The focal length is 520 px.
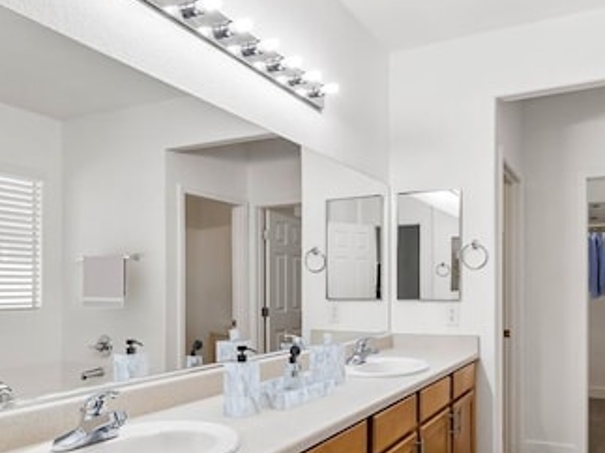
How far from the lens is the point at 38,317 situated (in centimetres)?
141

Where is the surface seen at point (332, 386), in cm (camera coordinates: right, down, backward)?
(12, 59, -185)

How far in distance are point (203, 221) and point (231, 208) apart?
171mm

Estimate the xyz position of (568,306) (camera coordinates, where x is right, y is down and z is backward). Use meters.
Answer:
(1.81, 0.54, -3.25)

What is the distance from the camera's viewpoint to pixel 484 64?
2.89 m

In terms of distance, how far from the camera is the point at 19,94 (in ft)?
4.63

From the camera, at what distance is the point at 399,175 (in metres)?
3.09

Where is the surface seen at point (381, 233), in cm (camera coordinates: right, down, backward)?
(47, 5, -299)

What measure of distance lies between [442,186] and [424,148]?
0.26m

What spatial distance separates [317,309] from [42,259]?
1.32 meters

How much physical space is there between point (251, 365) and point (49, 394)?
1.69 ft

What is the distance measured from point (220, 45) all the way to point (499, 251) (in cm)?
179

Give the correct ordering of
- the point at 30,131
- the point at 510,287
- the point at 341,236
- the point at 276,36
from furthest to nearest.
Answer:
the point at 510,287 > the point at 341,236 > the point at 276,36 > the point at 30,131

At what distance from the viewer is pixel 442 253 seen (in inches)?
112

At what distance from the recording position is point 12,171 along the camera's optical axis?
4.55ft

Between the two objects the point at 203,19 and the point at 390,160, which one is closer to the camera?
the point at 203,19

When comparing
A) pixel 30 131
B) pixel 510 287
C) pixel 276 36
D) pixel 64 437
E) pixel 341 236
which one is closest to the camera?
pixel 64 437

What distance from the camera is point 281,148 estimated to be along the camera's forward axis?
228 cm

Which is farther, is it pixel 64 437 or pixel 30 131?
pixel 30 131

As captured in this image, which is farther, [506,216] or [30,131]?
[506,216]

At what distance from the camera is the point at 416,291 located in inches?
115

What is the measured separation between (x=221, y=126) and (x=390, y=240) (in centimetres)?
138

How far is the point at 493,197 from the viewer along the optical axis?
2.76m
